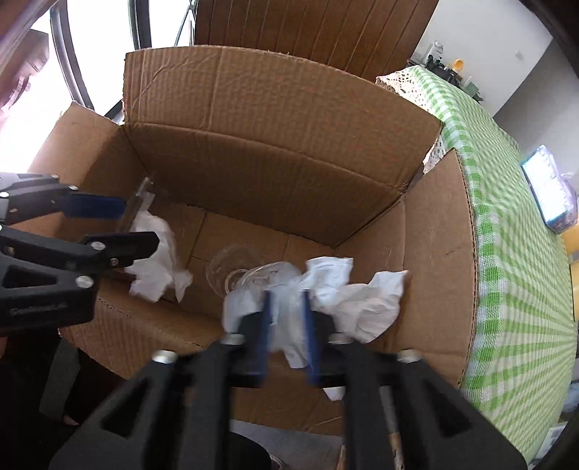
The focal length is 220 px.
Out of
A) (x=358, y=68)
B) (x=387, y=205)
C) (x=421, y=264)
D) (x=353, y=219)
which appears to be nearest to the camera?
(x=421, y=264)

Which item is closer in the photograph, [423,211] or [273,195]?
[423,211]

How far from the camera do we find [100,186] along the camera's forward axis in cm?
16.5

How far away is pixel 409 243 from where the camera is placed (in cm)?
15.7

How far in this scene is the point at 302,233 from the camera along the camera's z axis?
1.035ft

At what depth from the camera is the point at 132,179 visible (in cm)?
21.1

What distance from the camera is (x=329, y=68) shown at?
0.413 feet

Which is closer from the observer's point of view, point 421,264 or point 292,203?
point 421,264

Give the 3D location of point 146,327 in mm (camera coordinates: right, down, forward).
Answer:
(-94, 59, 118)

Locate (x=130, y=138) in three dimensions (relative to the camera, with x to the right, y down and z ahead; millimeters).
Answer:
(-172, -110, 180)

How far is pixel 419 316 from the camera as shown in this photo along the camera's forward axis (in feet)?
0.39

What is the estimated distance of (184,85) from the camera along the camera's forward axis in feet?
0.47

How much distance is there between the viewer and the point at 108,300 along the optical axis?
12.3 cm

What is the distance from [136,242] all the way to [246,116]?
0.13 metres

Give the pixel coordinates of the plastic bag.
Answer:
[347,297]

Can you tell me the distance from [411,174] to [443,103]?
0.08m

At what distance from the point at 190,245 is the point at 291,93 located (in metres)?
0.26

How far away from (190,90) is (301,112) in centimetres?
9.8
